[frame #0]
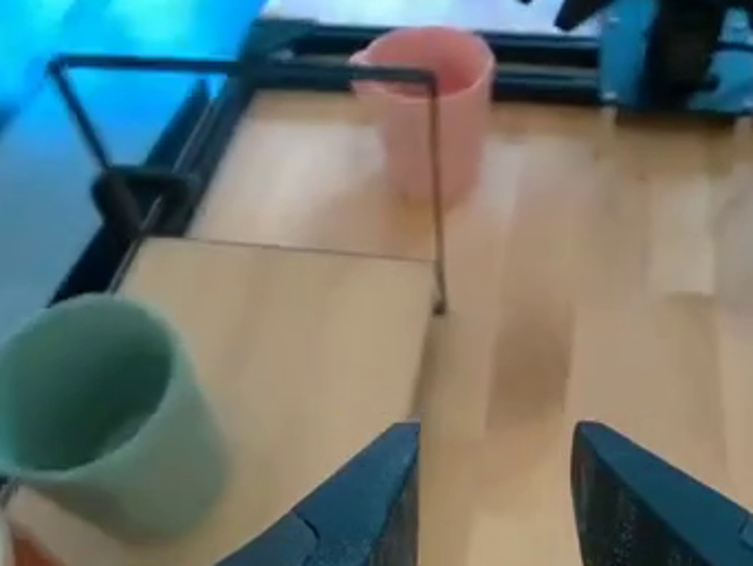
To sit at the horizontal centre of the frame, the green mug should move right.
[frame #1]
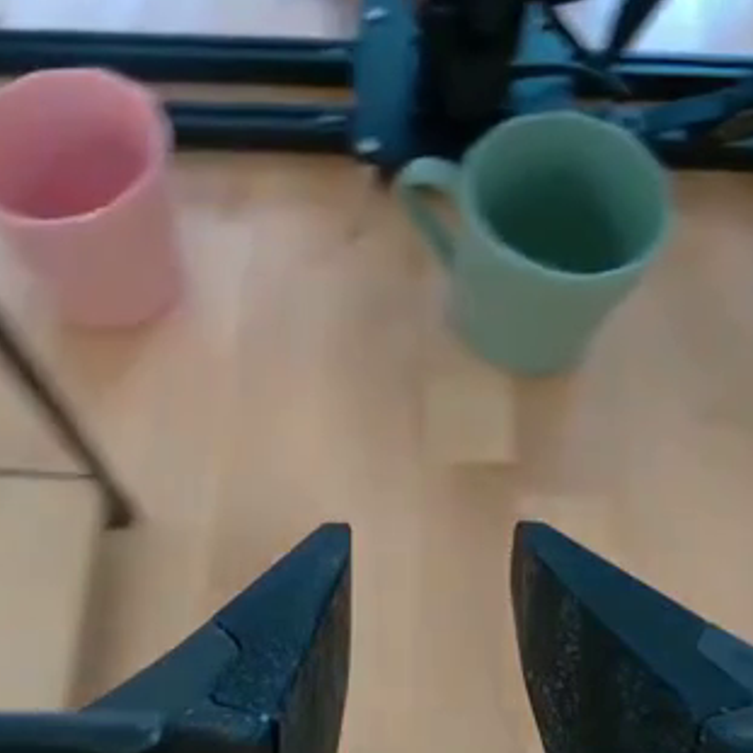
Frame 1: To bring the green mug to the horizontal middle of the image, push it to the left.
